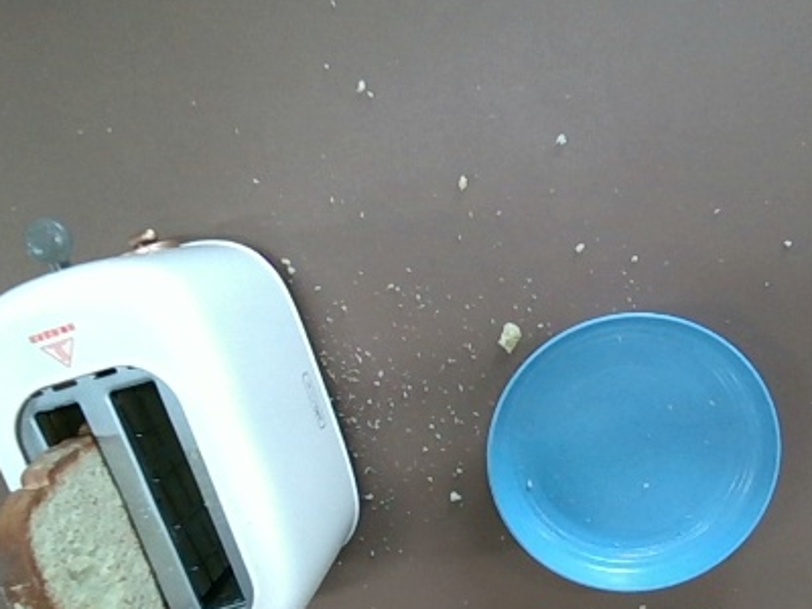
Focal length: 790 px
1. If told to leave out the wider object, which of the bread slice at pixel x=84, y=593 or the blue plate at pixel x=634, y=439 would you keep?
the bread slice
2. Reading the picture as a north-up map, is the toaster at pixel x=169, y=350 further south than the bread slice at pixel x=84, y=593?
no
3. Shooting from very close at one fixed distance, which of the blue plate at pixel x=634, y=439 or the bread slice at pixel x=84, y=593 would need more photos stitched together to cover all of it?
the blue plate
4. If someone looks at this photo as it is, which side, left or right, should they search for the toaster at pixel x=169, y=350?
left
